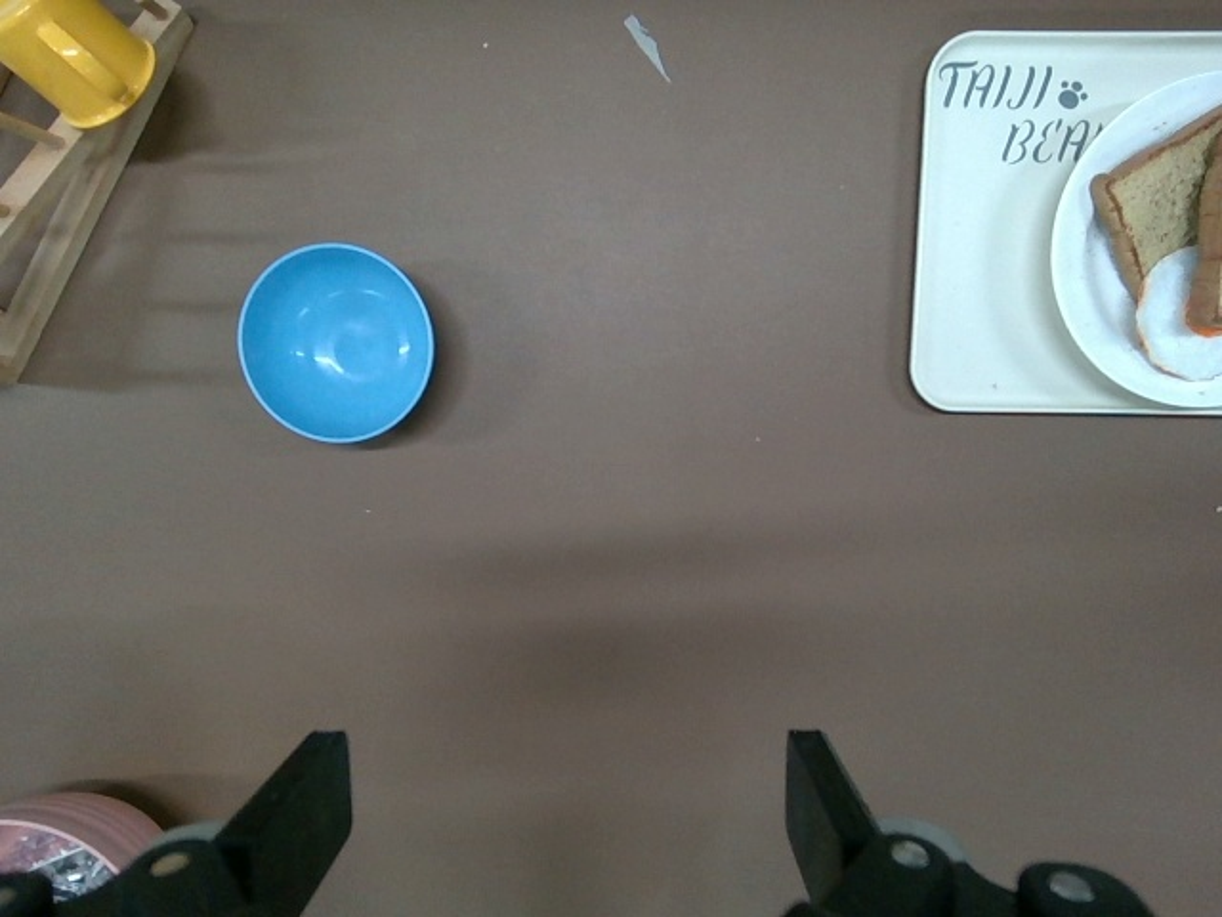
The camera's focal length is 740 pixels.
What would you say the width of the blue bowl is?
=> 0.131 metres.
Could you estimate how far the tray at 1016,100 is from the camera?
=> 0.522 metres.
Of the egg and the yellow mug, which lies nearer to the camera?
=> The yellow mug.
